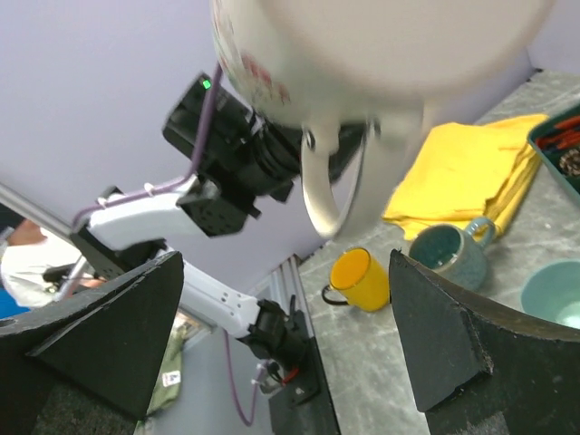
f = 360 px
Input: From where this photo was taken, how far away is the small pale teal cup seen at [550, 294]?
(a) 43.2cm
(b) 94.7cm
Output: (a)
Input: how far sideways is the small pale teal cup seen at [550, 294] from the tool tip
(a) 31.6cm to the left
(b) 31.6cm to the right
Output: (b)
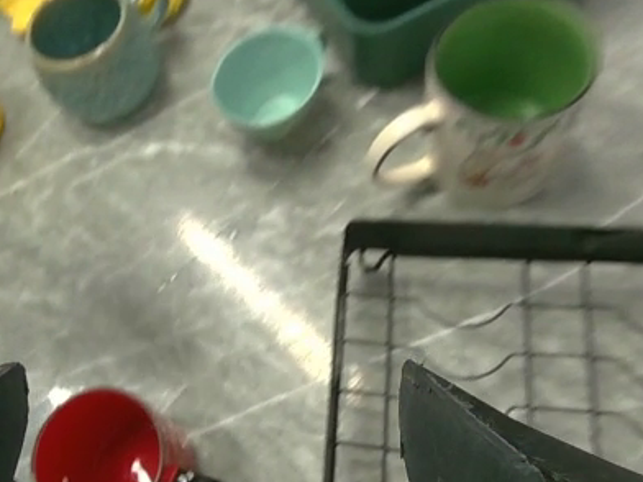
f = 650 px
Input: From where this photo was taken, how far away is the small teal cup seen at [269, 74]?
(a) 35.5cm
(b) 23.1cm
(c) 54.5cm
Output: (c)
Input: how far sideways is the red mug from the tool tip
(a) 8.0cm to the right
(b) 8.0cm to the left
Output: (b)
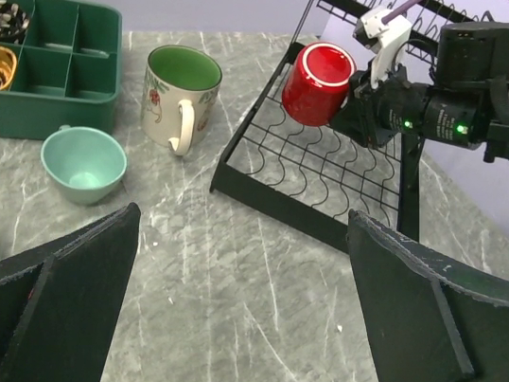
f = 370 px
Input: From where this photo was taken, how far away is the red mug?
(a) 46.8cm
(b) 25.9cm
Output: (a)
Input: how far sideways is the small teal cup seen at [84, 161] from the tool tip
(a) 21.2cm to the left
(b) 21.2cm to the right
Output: (a)
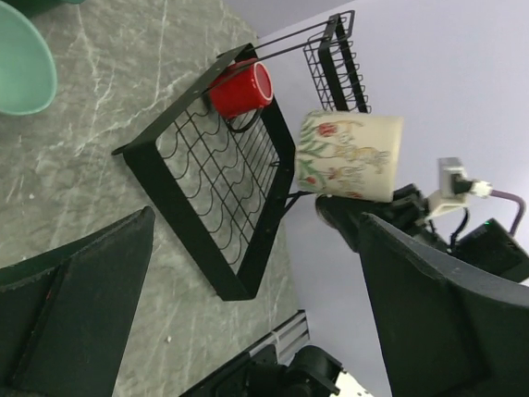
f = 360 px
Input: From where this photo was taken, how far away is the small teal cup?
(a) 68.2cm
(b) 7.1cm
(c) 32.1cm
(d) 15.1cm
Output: (c)
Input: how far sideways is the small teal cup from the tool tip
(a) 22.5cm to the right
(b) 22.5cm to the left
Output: (b)
